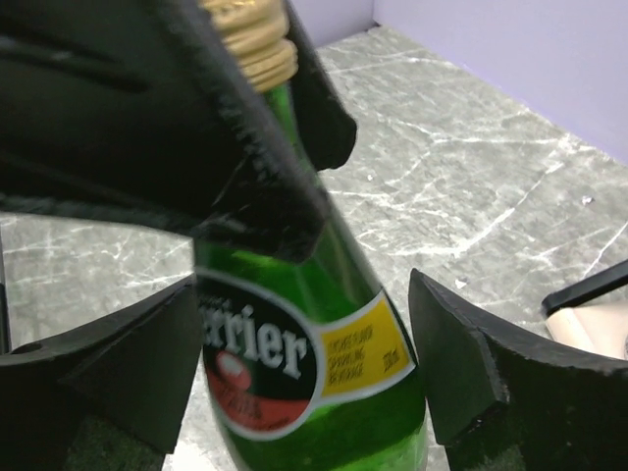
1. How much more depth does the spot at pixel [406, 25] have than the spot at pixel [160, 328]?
Seen from the camera, the spot at pixel [406, 25] lies further off than the spot at pixel [160, 328] by about 0.608 metres.
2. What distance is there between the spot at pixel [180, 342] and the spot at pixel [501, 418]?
Straight-line distance, the spot at pixel [180, 342] to the spot at pixel [501, 418]: 0.089 metres.
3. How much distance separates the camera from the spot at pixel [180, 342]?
The camera depth at the spot at pixel [180, 342] is 0.116 metres.
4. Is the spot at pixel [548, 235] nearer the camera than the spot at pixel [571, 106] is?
yes
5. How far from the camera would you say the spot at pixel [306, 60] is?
The range from the camera to the spot at pixel [306, 60] is 0.079 metres.
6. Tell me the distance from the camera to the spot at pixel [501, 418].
The depth of the spot at pixel [501, 418] is 0.069 metres.
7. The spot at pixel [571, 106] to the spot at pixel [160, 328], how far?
The distance separating the spot at pixel [571, 106] and the spot at pixel [160, 328] is roughly 0.586 metres.
